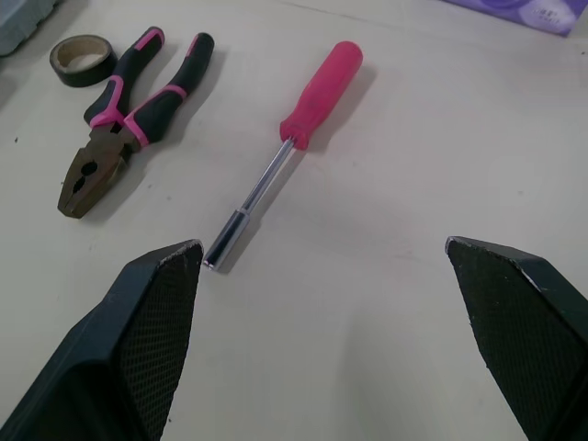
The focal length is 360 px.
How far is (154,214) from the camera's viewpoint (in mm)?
185

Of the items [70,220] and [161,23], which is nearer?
[70,220]

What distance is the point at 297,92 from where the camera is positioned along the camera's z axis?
8.93 inches

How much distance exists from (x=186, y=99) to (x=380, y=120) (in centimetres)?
12.1

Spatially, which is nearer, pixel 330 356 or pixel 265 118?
pixel 330 356

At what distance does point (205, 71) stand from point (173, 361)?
21.0 cm

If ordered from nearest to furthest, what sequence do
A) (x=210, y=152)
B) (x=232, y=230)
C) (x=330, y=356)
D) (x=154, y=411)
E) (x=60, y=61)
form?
(x=154, y=411), (x=330, y=356), (x=232, y=230), (x=210, y=152), (x=60, y=61)

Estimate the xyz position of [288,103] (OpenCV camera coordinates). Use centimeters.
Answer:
(-0.5, -7.4, 22.3)

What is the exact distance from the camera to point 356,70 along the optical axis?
9.11 inches

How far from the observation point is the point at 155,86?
0.755ft

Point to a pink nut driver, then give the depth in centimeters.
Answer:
(309,109), 20.4 centimeters

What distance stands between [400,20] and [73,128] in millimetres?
237

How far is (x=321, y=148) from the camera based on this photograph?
0.205 meters

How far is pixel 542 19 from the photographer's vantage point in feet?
0.828

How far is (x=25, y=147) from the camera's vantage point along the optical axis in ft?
0.681

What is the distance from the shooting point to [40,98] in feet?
0.746

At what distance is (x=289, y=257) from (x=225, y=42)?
17.1 cm

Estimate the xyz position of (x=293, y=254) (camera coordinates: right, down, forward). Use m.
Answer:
(-0.001, 0.015, 0.173)
